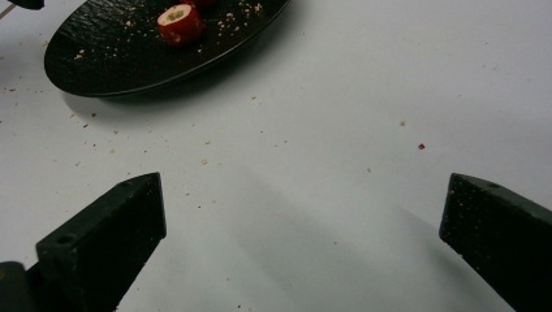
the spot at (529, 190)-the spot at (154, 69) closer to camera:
The spot at (529, 190).
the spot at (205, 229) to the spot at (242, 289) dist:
33mm.
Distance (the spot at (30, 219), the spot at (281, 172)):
144mm.
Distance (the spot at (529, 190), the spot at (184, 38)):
208mm.
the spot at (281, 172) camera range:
138mm.
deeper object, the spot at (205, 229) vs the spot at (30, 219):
The spot at (30, 219).
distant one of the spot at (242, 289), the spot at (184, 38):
The spot at (184, 38).
